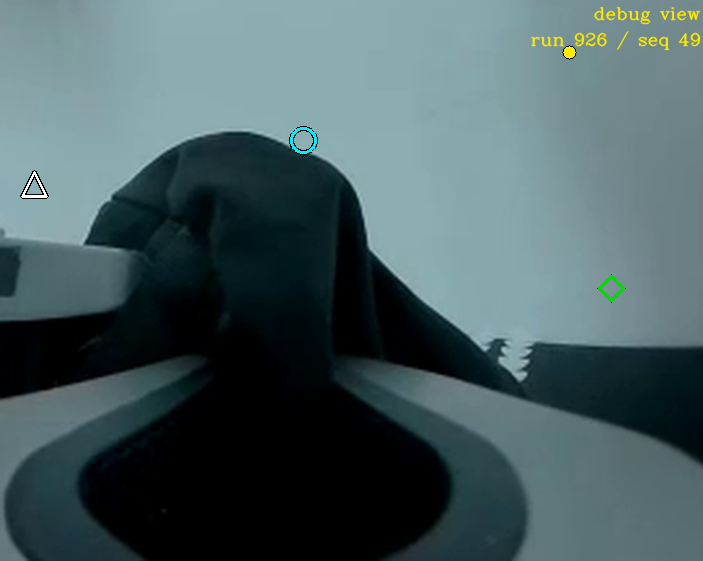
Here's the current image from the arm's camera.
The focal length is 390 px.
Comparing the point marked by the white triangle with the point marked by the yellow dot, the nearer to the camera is the point marked by the yellow dot.
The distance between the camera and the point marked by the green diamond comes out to 0.60 meters.
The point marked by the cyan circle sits 0.87 meters from the camera.
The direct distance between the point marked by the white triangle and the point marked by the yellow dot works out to 2.30 meters.
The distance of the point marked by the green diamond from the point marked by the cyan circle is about 0.68 meters.
